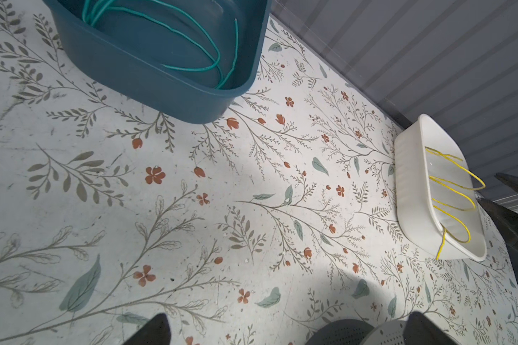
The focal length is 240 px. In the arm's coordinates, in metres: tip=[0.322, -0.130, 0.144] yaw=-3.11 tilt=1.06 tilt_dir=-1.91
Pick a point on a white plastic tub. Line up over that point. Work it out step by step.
White plastic tub: pixel (421, 219)
Where the gripper would land: (196, 327)
Offset right in the image: about 0.292 m
Offset up in the image: about 0.129 m
Image right, in the arm's axes = (cos(yaw), sin(yaw)) = (cos(-3.11), sin(-3.11)) = (-1.000, -0.032)
Image up, in the arm's axes = (-sin(yaw), cos(yaw)) = (0.032, -1.000)
Move = offset right * image right + offset up * image up = 0.292 * (-1.000, -0.032) + 0.129 * (0.032, -1.000) = (-0.288, -0.138) m
New position = tip + move = (0.322, -0.130) + (-0.288, -0.138) = (0.034, -0.268) m
Distance to move = sqrt((-0.288)^2 + (-0.138)^2) = 0.319 m
Lined up before moving (within 0.02 m)? 0.319 >= 0.02, so no
